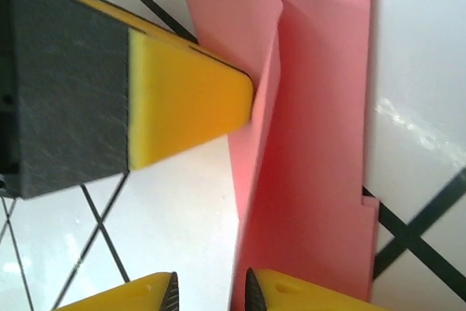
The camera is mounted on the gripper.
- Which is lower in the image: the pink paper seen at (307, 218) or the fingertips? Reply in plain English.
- The fingertips are lower in the image.
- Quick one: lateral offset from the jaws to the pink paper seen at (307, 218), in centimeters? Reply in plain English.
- I need to move sideways to line up with the pink paper seen at (307, 218), and the move is 2.7 centimeters to the right.
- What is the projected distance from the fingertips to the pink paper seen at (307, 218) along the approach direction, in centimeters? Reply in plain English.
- For the fingertips to be even with the pink paper seen at (307, 218), the arm must advance 1.7 centimeters.
